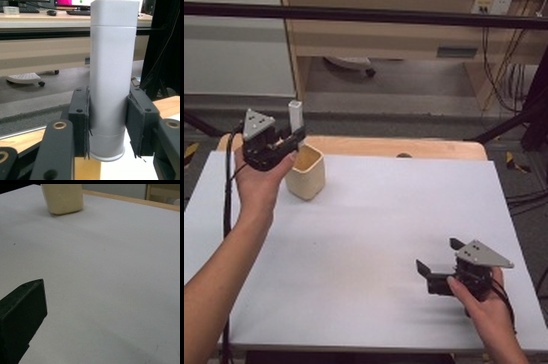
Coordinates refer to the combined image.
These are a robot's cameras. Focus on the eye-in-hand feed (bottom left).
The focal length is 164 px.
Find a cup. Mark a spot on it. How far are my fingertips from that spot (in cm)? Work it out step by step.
Where the fingertips would meet: pixel (119, 283), depth ≈ 11.2 cm
Cup: pixel (61, 197), depth ≈ 34.7 cm
Ahead = object depth - fingertip depth = 34.7 - 11.2 = 23.5 cm
Right of the fingertips ≈ -10.5 cm
Down from the fingertips ≈ -16.9 cm
Total distance = sqrt(ahead^2 + right^2 + down^2) = sqrt(23.5^2 + (-10.5)^2 + (-16.9)^2) = 30.8 cm
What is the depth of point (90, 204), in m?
0.419
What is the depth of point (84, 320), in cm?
16.9
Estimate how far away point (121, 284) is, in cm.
20.6
